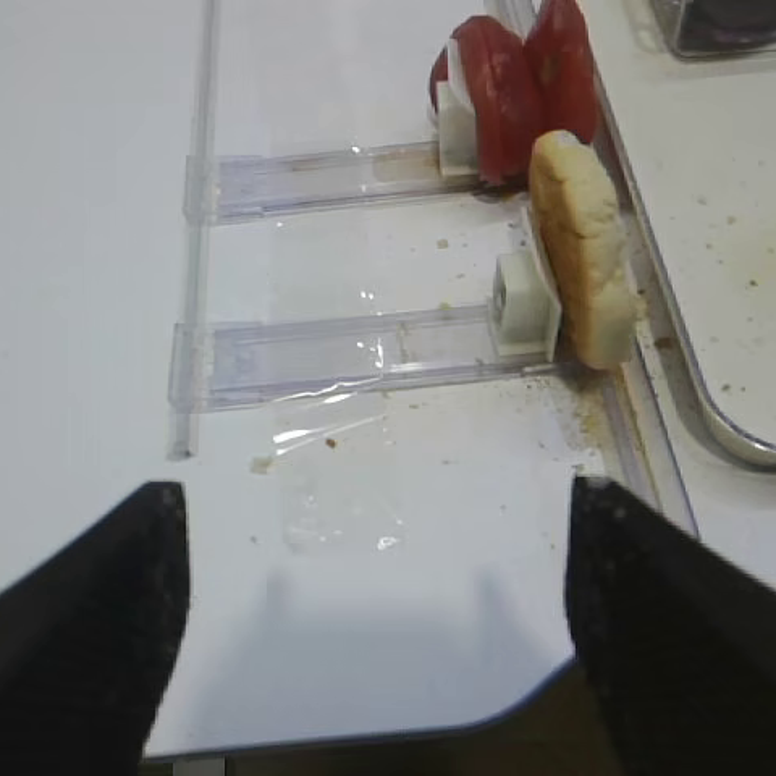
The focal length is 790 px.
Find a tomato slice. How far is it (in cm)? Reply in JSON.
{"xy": [558, 52], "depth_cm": 33.6}
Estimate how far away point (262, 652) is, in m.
0.264
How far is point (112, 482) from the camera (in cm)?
30.1
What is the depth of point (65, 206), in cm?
38.5
